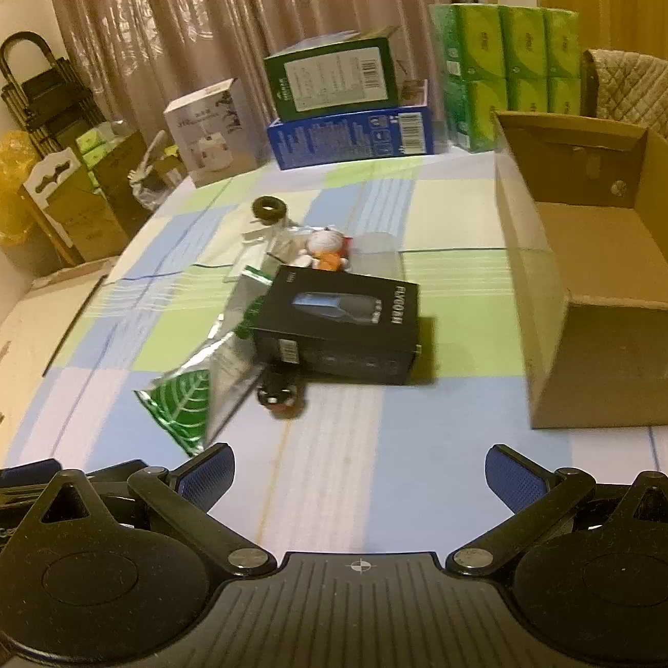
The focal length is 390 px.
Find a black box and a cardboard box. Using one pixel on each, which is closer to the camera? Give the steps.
Black box: pixel (339, 323), depth ~ 28.9 cm
Cardboard box: pixel (642, 281), depth ~ 33.0 cm
Compare the depths: 28.9 < 33.0
Closer: black box
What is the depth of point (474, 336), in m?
0.33
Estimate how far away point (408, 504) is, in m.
0.25
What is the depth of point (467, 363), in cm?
31.2
